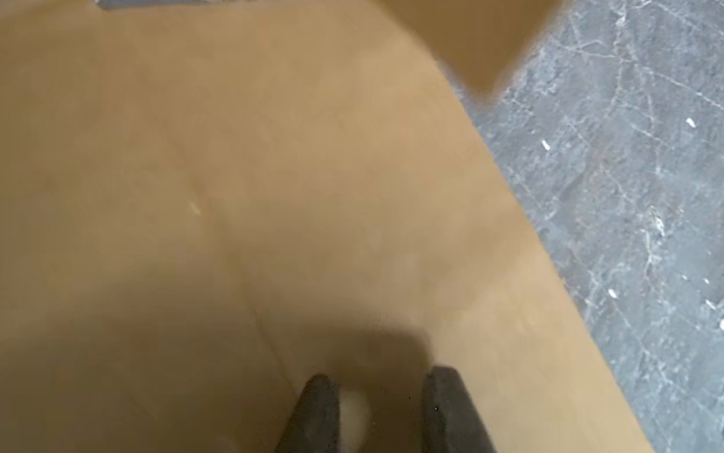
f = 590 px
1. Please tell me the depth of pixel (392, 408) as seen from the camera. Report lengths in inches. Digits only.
4.4
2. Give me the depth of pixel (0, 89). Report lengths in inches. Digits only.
3.8
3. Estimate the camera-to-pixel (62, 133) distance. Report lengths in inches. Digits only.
3.9
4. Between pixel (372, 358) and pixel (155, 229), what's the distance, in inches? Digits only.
1.7
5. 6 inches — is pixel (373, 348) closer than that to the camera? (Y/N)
Y
